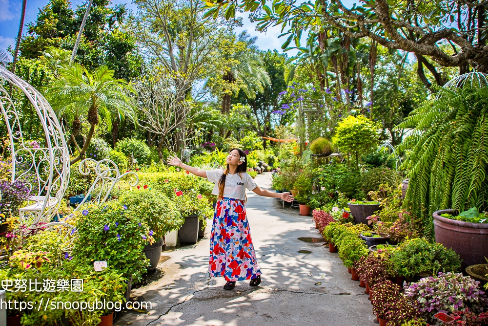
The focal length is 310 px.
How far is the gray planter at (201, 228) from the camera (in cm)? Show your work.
Opposite edges: (201, 219), (200, 237)
Physical size ~ 34.0 cm
Apparent size = sqrt((201 - 200)**2 + (237 - 219)**2) = 18 px
Depth = focal length * physical size / apparent size = 310 * 34.0 / 18 = 585.6 cm
